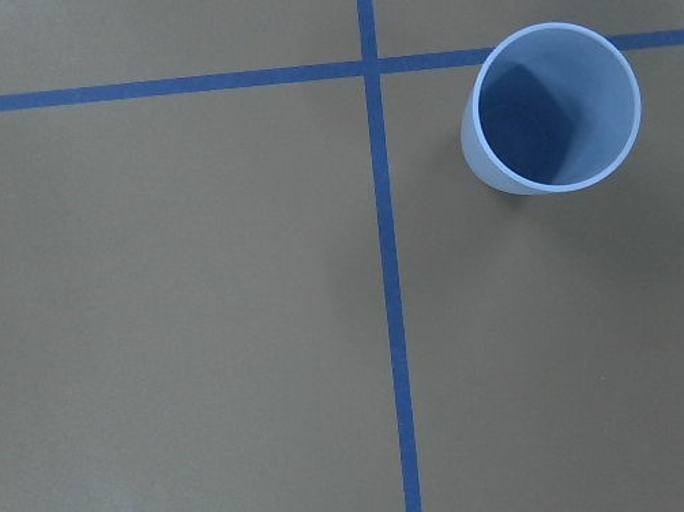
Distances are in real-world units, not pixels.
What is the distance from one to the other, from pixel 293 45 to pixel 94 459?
29.2cm

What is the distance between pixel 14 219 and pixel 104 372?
0.113 m

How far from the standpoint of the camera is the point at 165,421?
1.348 feet

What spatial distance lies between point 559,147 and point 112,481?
0.348m

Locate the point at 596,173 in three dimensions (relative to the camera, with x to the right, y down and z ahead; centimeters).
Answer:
(11.7, -3.8, 28.7)

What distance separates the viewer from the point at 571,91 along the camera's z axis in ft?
1.112

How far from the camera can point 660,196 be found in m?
0.393

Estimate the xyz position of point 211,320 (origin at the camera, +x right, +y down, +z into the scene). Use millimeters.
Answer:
(-82, 41, 408)

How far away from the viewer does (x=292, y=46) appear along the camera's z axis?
402 millimetres

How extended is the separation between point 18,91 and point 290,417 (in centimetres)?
27.2

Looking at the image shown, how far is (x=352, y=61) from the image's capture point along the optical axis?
40.1 centimetres

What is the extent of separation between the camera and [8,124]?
1.353 ft

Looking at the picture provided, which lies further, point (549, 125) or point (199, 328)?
point (199, 328)

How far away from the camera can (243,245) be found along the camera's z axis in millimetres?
406

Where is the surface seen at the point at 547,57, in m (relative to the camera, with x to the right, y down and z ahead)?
(0.106, -0.103, 0.320)

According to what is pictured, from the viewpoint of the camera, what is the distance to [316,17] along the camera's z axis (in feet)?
1.316

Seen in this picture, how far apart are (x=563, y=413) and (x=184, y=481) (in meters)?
0.243

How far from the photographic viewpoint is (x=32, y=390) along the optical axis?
41.5cm

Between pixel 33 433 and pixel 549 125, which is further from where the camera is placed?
pixel 33 433
